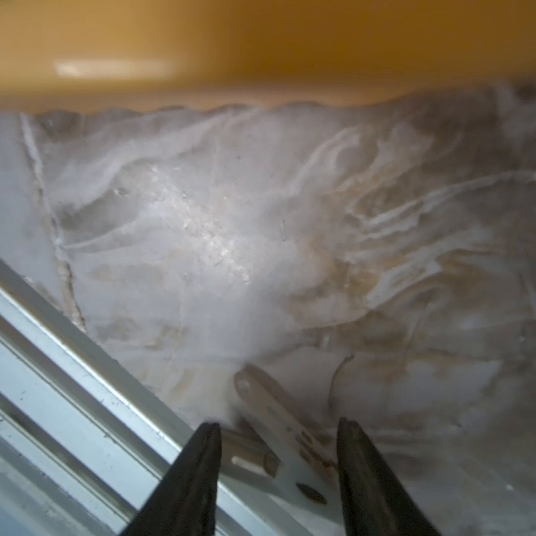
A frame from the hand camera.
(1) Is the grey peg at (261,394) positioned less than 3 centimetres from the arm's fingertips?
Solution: yes
